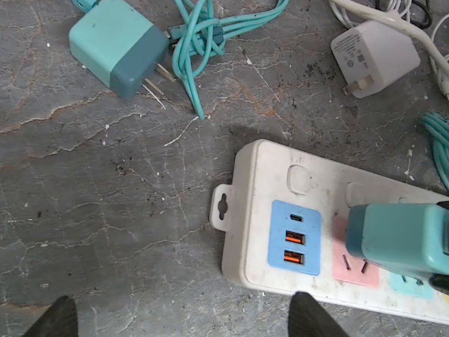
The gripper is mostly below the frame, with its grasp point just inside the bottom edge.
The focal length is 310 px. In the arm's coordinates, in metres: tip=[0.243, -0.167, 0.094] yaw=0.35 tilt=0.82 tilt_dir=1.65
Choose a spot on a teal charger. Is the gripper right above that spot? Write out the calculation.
Teal charger: at (119, 46)
Where the gripper would land: (139, 287)
Offset right in the image ≈ -0.022 m
Offset up in the image ≈ 0.121 m
Image right, in the arm's axes = (cos(yaw), sin(yaw)) = (cos(0.35), sin(0.35)) = (0.939, 0.343)
Image up, in the arm's axes = (-sin(yaw), cos(yaw)) = (-0.343, 0.939)
Move = offset right · image right + offset up · image up = -0.022 · (0.939, 0.343) + 0.121 · (-0.343, 0.939) = (-0.062, 0.106) m
Goal = tip + move = (0.243, -0.167) + (-0.062, 0.106) = (0.181, -0.061) m
Length of the move = √((-0.062)² + 0.106²) = 0.123 m
Lined up (within 0.02 m)? 0.123 ≥ 0.02, so no
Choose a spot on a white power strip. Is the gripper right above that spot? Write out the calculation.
White power strip: at (292, 195)
Where the gripper would land: (139, 287)
Offset right in the image ≈ 0.082 m
Offset up in the image ≈ 0.046 m
Image right, in the arm's axes = (cos(yaw), sin(yaw)) = (cos(0.35), sin(0.35)) = (0.939, 0.343)
Image up, in the arm's axes = (-sin(yaw), cos(yaw)) = (-0.343, 0.939)
Move = offset right · image right + offset up · image up = 0.082 · (0.939, 0.343) + 0.046 · (-0.343, 0.939) = (0.061, 0.071) m
Goal = tip + move = (0.243, -0.167) + (0.061, 0.071) = (0.304, -0.096) m
Length of the move = √(0.061² + 0.071²) = 0.094 m
Lined up (within 0.02 m)? 0.094 ≥ 0.02, so no
